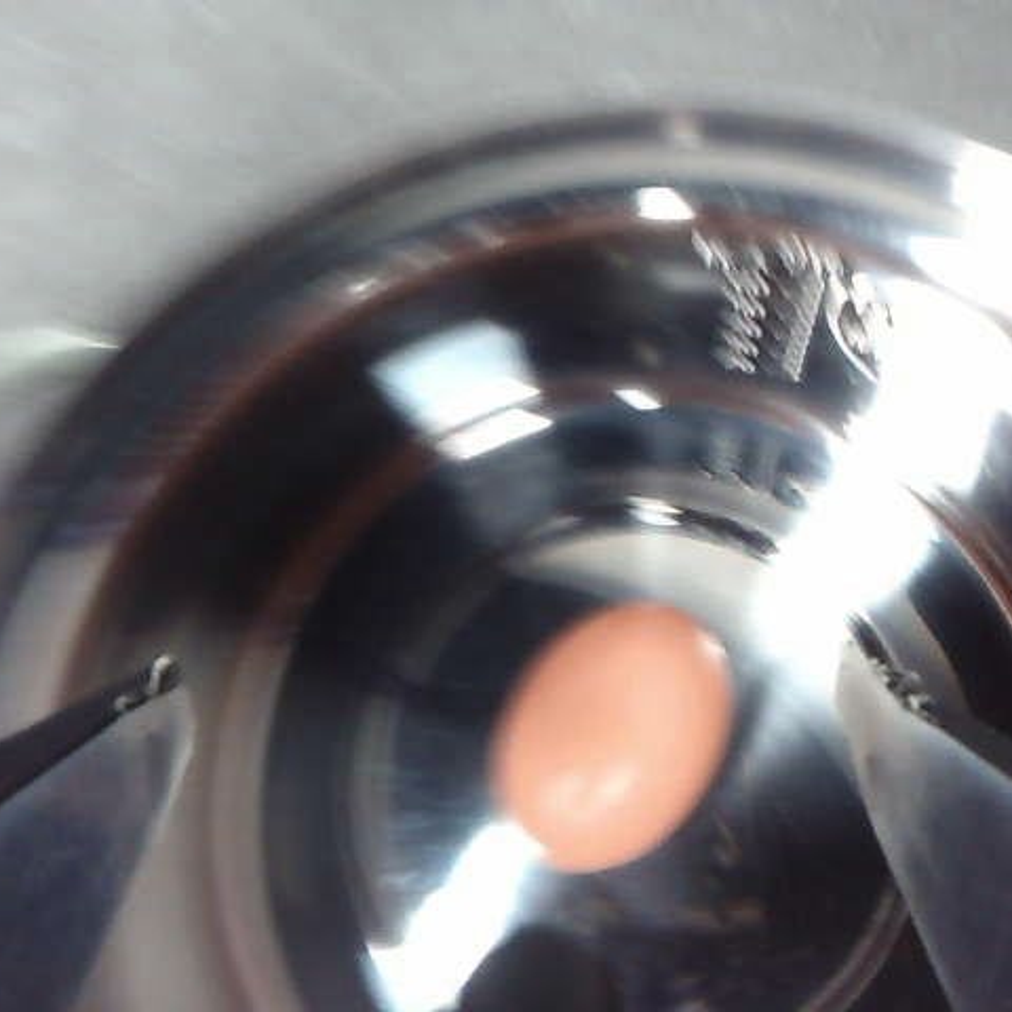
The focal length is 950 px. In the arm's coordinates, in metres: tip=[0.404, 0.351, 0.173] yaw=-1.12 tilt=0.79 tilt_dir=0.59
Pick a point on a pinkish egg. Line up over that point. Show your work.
Pinkish egg: at (612, 734)
Where the gripper would land: (558, 753)
Gap right in the image ≈ 0.011 m
Gap up in the image ≈ 0.004 m
Image right, in the arm's axes = (cos(yaw), sin(yaw)) = (cos(-1.12), sin(-1.12)) = (0.436, -0.900)
Image up, in the arm's axes = (-sin(yaw), cos(yaw)) = (0.900, 0.436)
Move = gap right × image right + gap up × image up = 0.011 × (0.436, -0.900) + 0.004 × (0.900, 0.436) = (0.008, -0.008) m
New position = tip + move = (0.404, 0.351) + (0.008, -0.008) = (0.412, 0.343) m
Length of the move = √(0.008² + (-0.008)²) = 0.011 m
Lined up before the move (within 0.02 m)? 0.011 < 0.02, so yes
